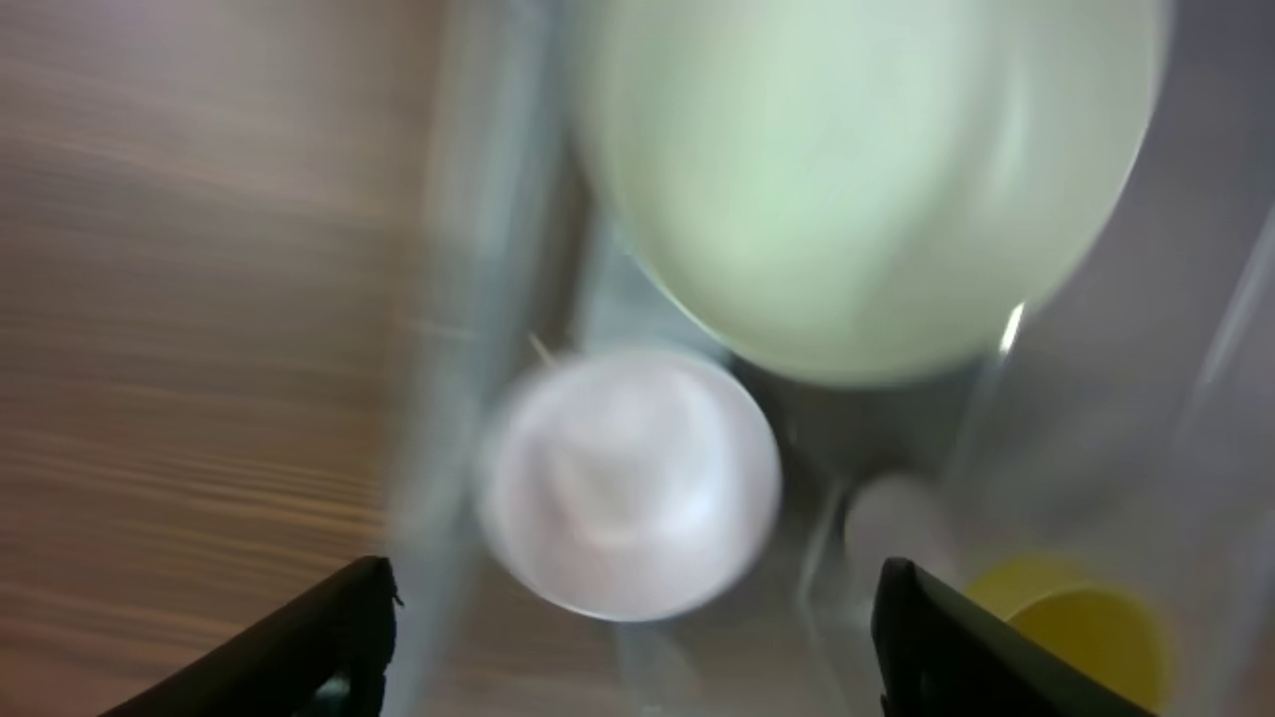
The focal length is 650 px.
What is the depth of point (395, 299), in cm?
29.7
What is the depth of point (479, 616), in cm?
33.2
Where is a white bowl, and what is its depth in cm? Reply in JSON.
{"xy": [630, 461], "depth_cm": 32.1}
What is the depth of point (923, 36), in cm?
28.9
